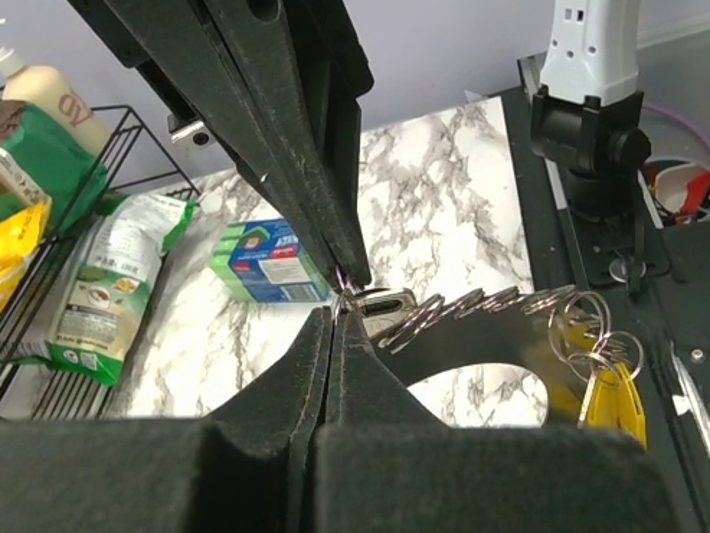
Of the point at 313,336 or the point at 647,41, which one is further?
the point at 647,41

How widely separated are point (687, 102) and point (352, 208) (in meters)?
0.599

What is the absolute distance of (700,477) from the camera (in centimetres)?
38.6

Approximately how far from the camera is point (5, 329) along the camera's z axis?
53.8 centimetres

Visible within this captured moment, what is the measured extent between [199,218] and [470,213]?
404 millimetres

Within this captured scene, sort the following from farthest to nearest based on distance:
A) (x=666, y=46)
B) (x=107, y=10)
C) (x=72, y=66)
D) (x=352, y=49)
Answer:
(x=72, y=66) → (x=666, y=46) → (x=352, y=49) → (x=107, y=10)

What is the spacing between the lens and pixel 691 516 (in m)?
0.375

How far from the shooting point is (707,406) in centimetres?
40.9

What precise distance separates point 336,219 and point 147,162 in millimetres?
863

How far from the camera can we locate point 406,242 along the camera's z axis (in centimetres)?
63.7

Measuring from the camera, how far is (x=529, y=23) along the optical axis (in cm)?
73.0

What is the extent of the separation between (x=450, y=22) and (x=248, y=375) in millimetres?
515

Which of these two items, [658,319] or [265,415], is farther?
[658,319]

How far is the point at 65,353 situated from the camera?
618 millimetres

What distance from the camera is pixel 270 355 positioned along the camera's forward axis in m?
0.604

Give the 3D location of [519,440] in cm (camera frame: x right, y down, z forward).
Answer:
(1.0, 1.0, 3.3)

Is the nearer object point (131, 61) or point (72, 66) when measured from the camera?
point (131, 61)

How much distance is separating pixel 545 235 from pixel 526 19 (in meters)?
0.331

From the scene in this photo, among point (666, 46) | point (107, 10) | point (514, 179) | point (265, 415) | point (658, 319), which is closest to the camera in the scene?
point (265, 415)

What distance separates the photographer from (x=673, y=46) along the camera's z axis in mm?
680

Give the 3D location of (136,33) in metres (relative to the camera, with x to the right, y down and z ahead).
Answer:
(-0.056, -0.060, 0.144)

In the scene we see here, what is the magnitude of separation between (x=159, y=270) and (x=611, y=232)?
20.85 inches

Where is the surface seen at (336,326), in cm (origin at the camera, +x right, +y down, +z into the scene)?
(-0.4, 1.4, 13.0)
